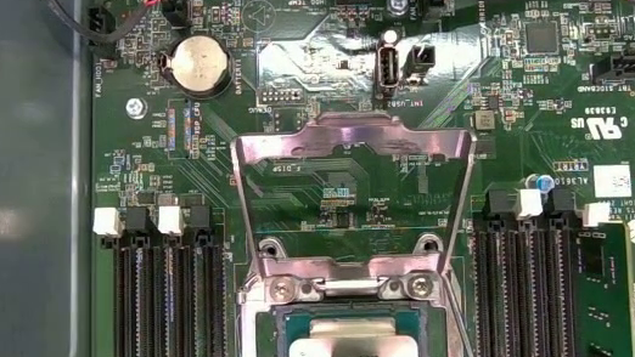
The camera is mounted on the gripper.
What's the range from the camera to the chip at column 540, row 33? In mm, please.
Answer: The camera is 174 mm from the chip at column 540, row 33.
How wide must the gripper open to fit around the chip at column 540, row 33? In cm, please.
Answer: It's about 1 cm across.
